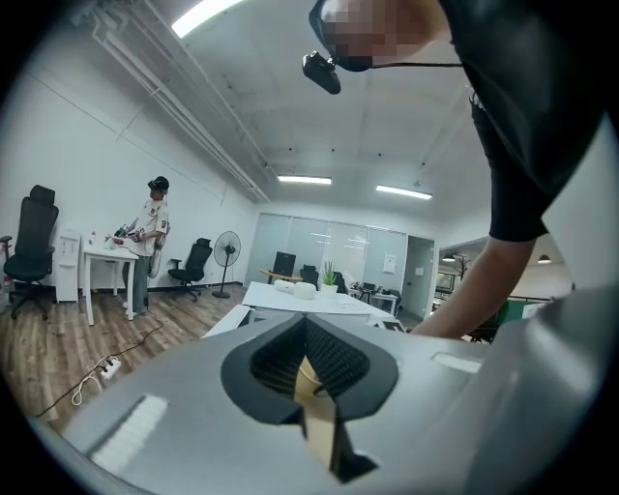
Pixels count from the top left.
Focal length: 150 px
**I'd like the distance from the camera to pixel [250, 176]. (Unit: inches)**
Around 142.6in.

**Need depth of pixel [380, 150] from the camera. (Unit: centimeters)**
Around 267.5cm.

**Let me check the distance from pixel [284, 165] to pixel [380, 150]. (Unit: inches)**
Around 98.5in.

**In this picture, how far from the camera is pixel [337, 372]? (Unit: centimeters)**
Around 6.8cm.

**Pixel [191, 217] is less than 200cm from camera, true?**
No.

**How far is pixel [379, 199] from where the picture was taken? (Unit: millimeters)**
Around 3907mm.

